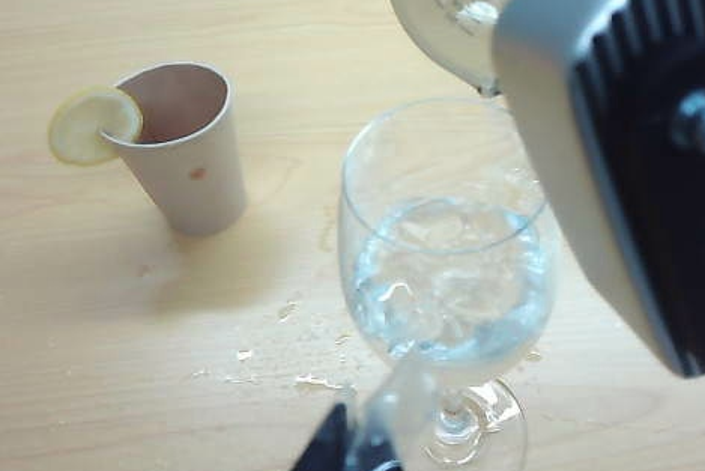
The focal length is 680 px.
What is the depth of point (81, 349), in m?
0.395
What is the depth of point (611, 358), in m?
0.377
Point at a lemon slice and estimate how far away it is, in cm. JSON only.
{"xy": [98, 110], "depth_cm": 37.8}
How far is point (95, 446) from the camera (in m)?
0.356
